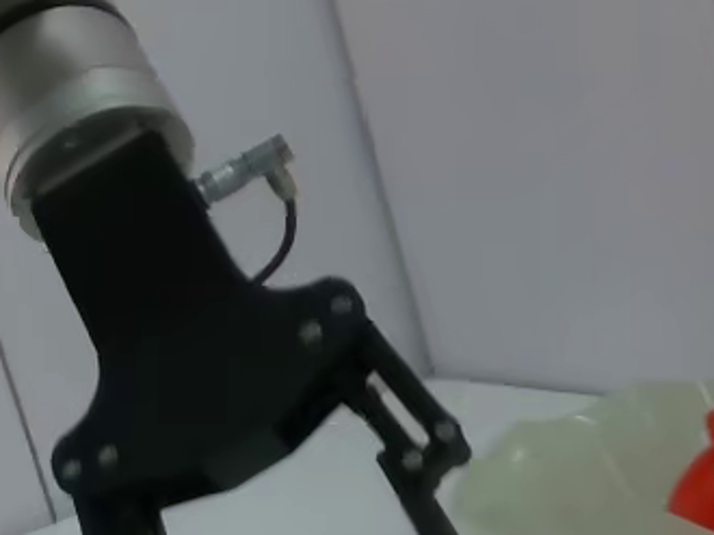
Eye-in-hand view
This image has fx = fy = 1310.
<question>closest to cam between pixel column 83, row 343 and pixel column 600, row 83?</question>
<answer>It looks like pixel column 600, row 83 is nearer.</answer>
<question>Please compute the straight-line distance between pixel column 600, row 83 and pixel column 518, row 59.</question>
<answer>78 millimetres</answer>
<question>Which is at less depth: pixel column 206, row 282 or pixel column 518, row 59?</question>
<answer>Pixel column 206, row 282 sits closer.</answer>
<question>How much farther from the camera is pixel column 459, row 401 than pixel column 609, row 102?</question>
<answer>Depth difference is 177 millimetres.</answer>
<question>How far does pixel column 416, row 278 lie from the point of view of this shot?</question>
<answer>Around 1087 millimetres.</answer>
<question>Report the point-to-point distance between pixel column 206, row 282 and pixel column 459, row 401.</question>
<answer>About 651 millimetres.</answer>
